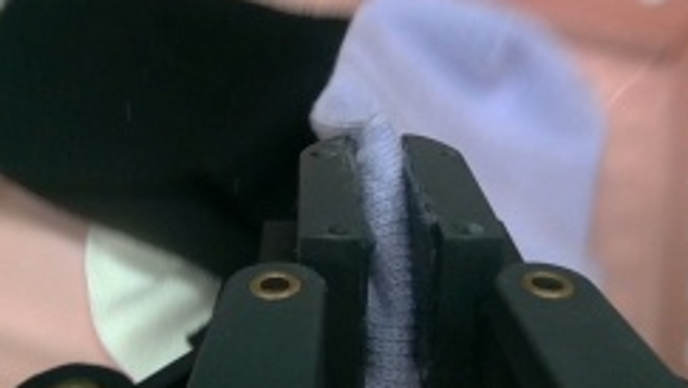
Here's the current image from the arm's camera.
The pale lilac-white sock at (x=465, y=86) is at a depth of 177 mm.
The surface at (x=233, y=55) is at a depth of 169 mm.
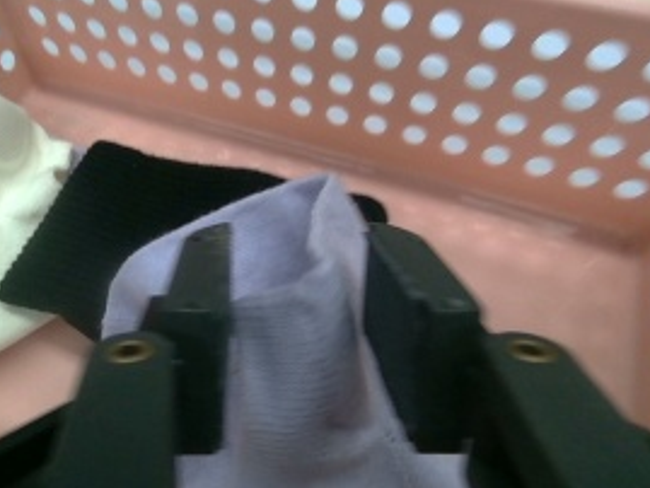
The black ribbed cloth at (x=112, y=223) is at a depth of 170 mm.
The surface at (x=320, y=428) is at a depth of 117 mm.
